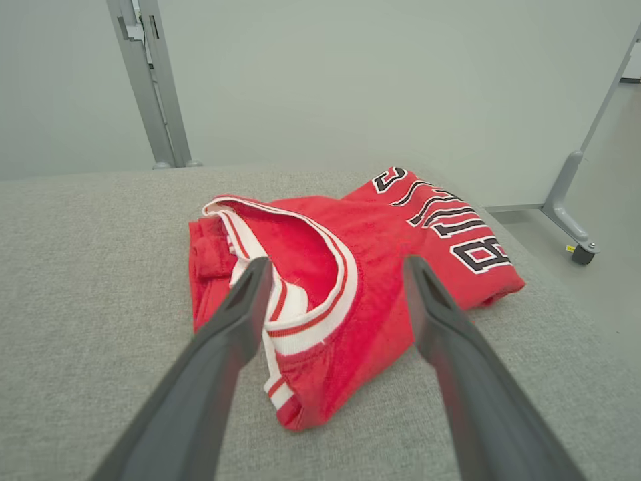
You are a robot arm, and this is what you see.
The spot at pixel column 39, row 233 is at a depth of 27 centimetres.
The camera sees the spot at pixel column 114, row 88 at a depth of 58 centimetres.
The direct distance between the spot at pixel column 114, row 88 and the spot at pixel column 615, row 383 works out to 77 centimetres.
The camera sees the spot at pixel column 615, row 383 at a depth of 20 centimetres.
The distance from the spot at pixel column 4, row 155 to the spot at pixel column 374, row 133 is 73 centimetres.
